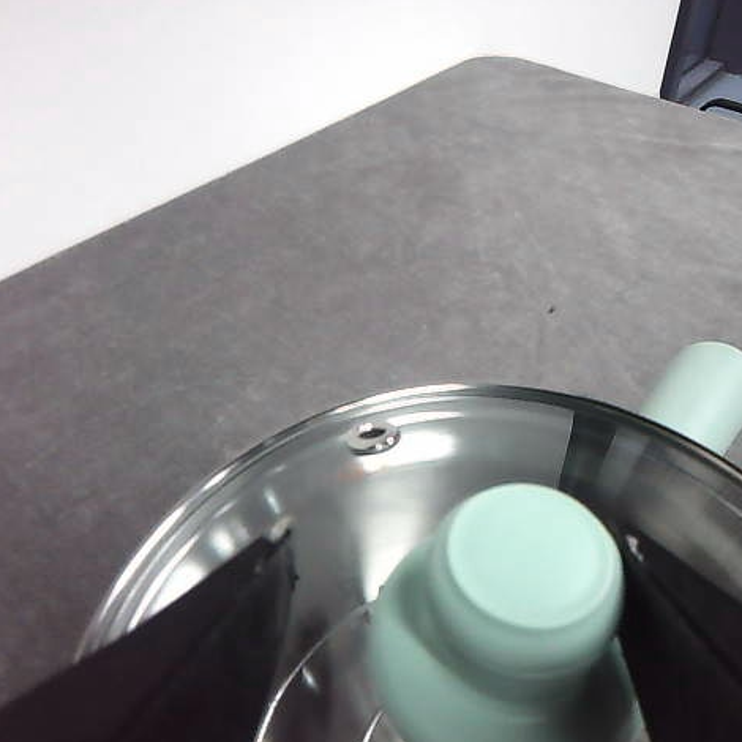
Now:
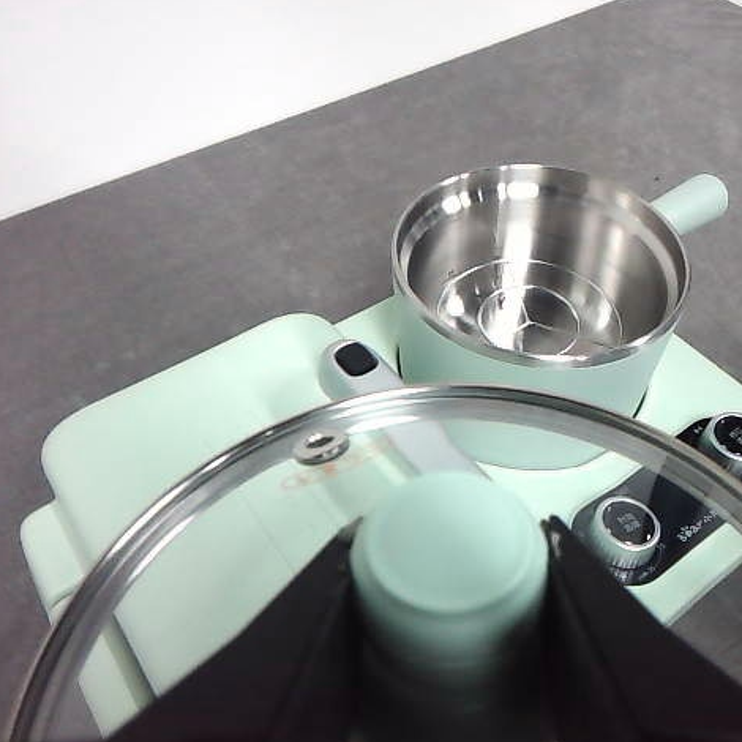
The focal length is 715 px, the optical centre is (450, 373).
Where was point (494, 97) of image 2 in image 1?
[294, 221]
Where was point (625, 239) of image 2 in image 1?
hidden
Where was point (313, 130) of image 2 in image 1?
[2, 316]
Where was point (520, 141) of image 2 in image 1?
[344, 282]
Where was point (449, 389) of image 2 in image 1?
moved
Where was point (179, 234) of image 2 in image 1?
out of view
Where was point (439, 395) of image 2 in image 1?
moved
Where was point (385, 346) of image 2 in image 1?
out of view
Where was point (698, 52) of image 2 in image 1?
[543, 131]
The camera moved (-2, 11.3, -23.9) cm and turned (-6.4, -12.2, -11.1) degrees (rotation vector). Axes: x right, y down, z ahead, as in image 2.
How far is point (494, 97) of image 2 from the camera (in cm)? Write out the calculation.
Same point in image 1: (294, 221)
Lens distortion: small
With the camera's turn undone = (294, 221) rotated by (6.4, 12.2, 11.1) degrees = (486, 126)
Shift in y = 126 - 97 = 29 px
Pixels from centre = 126 - 373 = -247 px
Depth = (focal length · move down - pixels from centre · move ahead) / shift = (715 · 11.3 - (-247) · (-23.9)) / 29 = (8079.5 - 5903.3) / 29 = 2176.2 / 29 = 75.0 cm
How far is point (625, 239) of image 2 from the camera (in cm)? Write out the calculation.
Same point in image 1: hidden, so can't triangulate
Depth ≈ 41.4 cm
